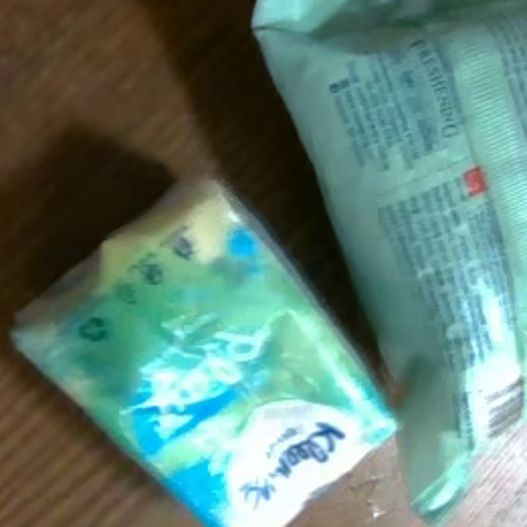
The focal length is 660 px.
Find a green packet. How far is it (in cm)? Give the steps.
Pixel: (184, 338)
Opposite edges: (121, 445), (306, 289)
Size in the image = sqrt((306 - 121)**2 + (445 - 289)**2) = 242 px
True size ~ 4.8 cm
Distance = focal length * true size / size in the image = 660 * 4.8 / 242 = 13.1 cm
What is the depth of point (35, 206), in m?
0.140
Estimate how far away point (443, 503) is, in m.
0.160
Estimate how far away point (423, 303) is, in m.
0.135
